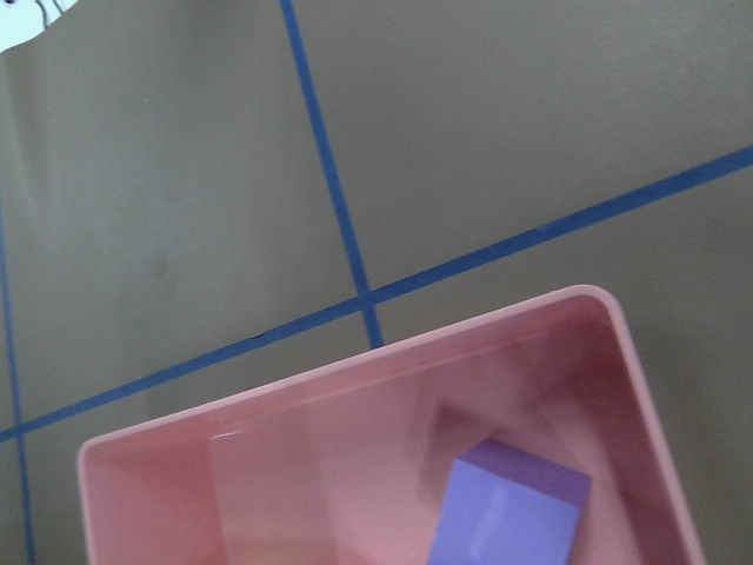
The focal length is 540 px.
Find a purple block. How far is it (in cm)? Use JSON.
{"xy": [506, 513], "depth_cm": 26.1}
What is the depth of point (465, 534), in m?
0.268
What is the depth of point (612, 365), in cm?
30.3
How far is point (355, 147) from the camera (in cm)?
39.2
